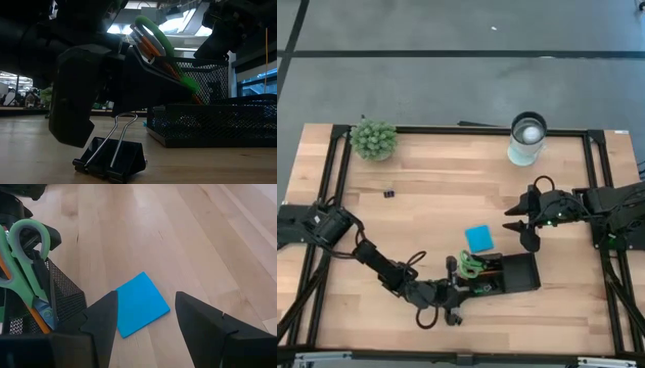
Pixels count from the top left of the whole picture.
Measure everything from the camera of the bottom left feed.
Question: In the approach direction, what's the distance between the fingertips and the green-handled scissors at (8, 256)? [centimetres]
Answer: 8 centimetres

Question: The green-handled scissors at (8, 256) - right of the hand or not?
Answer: nope

